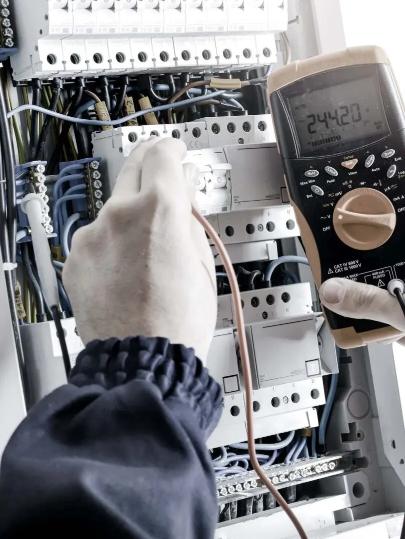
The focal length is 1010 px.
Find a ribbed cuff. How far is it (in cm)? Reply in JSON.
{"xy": [154, 371], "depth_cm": 52.0}
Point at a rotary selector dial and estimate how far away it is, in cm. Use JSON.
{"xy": [364, 219], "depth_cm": 75.9}
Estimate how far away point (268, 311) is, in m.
0.838
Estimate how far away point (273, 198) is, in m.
0.804
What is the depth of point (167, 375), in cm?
51.9
